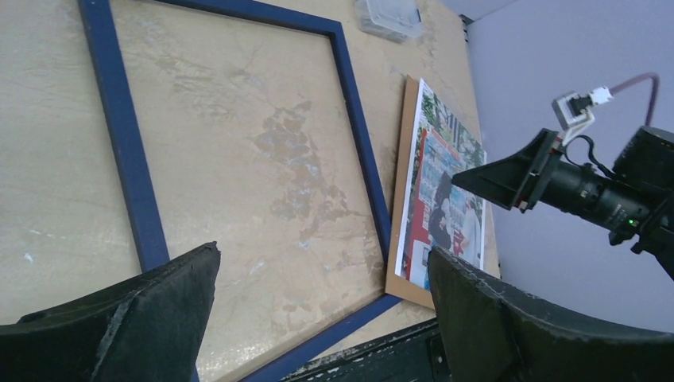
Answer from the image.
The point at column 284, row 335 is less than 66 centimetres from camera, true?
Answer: Yes.
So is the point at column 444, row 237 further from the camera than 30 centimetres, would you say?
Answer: Yes.
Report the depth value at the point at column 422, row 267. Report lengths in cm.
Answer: ~56.7 centimetres.
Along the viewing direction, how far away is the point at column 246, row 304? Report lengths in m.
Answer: ~0.368 metres.
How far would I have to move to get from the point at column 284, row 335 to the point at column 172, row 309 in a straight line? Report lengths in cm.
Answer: ~31.9 centimetres.
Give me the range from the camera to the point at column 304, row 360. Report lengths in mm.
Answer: ~391 millimetres.
